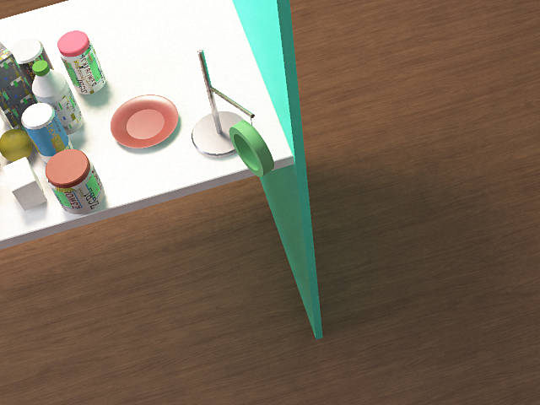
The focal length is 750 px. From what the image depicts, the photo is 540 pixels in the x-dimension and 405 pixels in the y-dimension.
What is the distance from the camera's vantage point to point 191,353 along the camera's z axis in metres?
2.162

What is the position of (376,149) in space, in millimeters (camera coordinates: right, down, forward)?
(353, -175, 2507)

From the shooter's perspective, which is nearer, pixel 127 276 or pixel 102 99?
pixel 102 99

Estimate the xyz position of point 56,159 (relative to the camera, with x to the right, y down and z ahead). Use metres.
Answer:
(-0.397, -0.079, 1.380)

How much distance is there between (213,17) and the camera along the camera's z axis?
170.1 centimetres

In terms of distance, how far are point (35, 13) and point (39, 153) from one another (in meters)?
0.438

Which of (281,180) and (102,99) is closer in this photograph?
(102,99)

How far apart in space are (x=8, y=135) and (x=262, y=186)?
43.45 inches

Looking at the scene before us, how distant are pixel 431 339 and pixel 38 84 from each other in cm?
127.9

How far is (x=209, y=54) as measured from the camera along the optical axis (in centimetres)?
163.6

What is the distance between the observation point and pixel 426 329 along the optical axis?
2136 millimetres

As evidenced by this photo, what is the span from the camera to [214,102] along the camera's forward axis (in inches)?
55.66

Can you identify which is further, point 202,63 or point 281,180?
point 281,180

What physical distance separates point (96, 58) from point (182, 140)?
0.859 ft

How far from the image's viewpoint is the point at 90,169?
54.35 inches

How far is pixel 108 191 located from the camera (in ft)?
4.765

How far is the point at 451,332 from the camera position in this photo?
212.3cm
